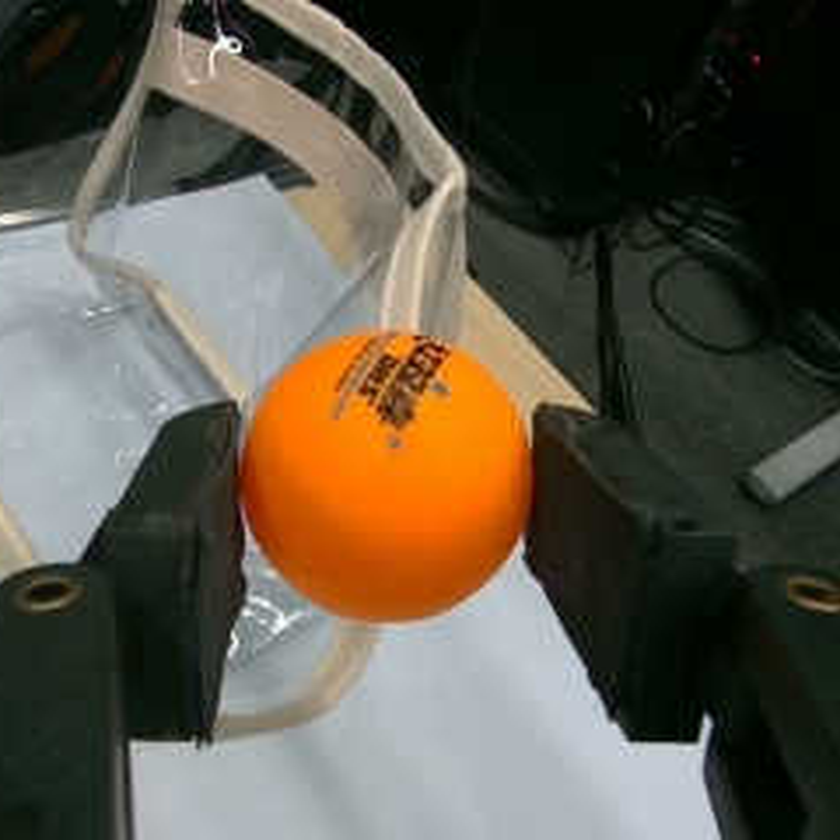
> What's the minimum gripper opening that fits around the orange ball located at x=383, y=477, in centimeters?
3.5 centimeters
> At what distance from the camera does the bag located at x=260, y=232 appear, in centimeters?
46.9 centimeters
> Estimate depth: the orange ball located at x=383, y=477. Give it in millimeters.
84 millimeters
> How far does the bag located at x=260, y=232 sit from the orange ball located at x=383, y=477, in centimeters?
40.6 centimeters
